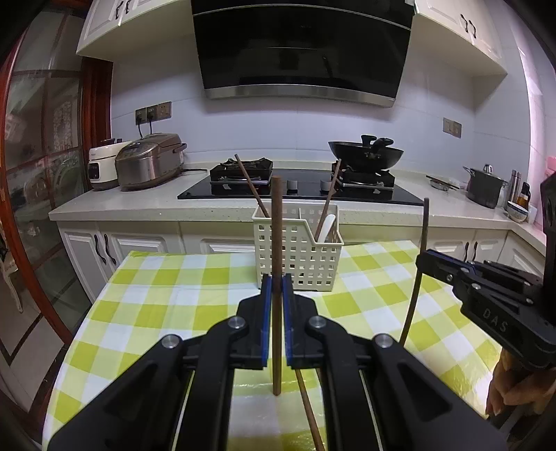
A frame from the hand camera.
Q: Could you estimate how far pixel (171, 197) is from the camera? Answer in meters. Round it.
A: 0.62 m.
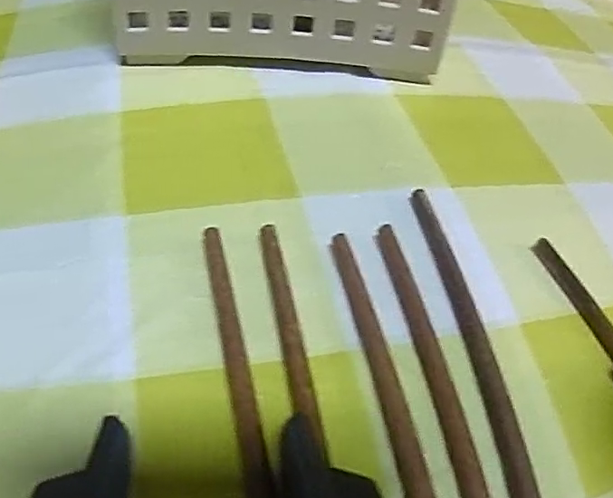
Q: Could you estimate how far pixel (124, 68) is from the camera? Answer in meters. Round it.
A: 0.23 m.
